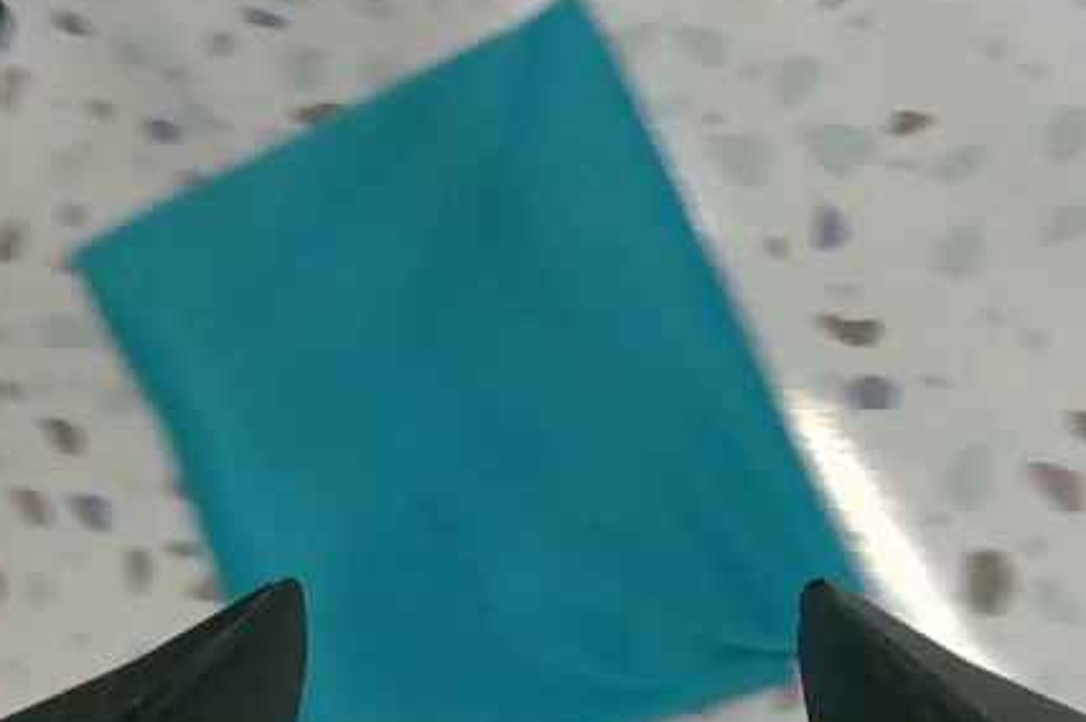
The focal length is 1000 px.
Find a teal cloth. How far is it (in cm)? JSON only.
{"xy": [433, 344], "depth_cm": 34.7}
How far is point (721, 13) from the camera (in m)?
0.341
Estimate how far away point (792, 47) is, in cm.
33.6
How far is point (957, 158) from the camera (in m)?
0.325
